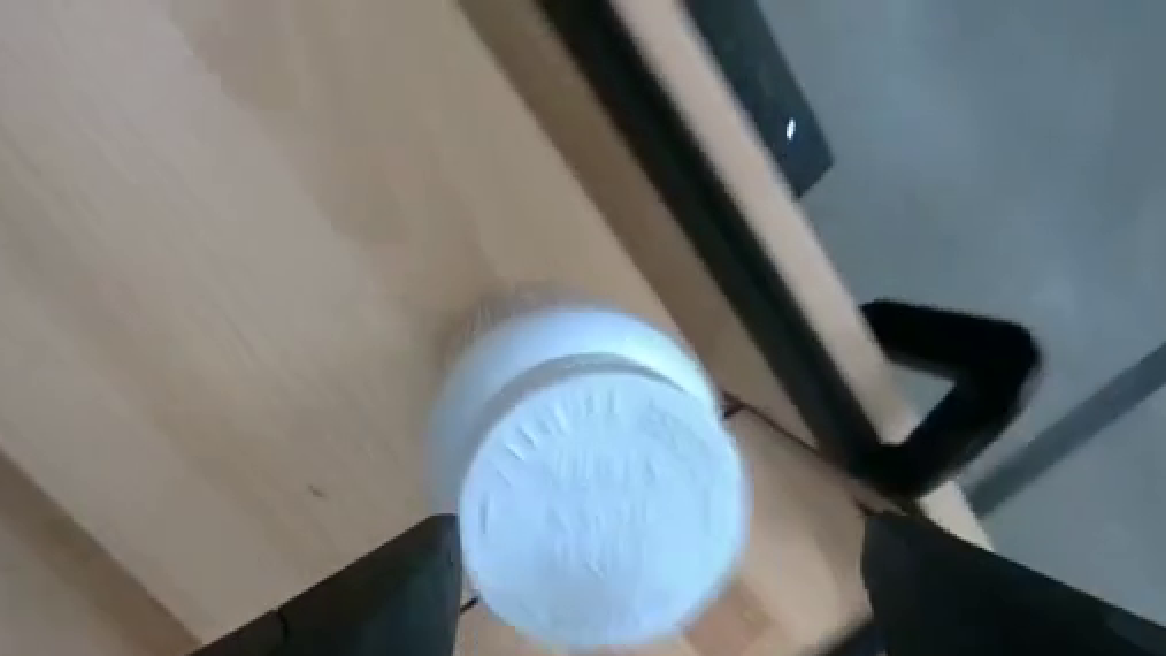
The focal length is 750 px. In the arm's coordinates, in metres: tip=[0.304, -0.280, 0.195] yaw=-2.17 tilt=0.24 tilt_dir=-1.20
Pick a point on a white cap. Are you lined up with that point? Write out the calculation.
White cap: pixel (589, 505)
Spot straight below the gripper: (644, 492)
Gap right in the picture ≈ -0.009 m
Gap up in the picture ≈ -0.003 m
Picture right, in the arm's axes = (cos(yaw), sin(yaw)) = (cos(-2.17), sin(-2.17)) = (-0.564, -0.826)
Picture up, in the arm's axes = (-sin(yaw), cos(yaw)) = (0.826, -0.564)
Move = gap right × picture right + gap up × picture up = -0.009 × (-0.564, -0.826) + (-0.003) × (0.826, -0.564) = (0.003, 0.009) m
New position = tip + move = (0.304, -0.280) + (0.003, 0.009) = (0.307, -0.271) m
Distance to move = √(0.003² + 0.009²) = 0.009 m
Lined up (within 0.02 m)? 0.009 < 0.02, so yes
